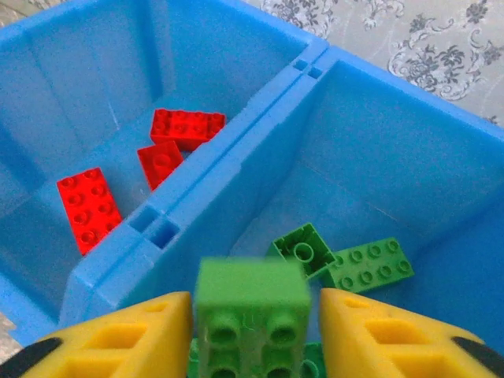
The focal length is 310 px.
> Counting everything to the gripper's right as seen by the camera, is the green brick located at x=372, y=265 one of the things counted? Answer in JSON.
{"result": "yes"}
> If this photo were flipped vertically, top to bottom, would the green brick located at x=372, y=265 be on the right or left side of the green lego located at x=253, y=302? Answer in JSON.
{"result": "right"}
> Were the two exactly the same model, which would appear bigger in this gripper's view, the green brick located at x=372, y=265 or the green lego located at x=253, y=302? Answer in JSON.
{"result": "the green lego"}
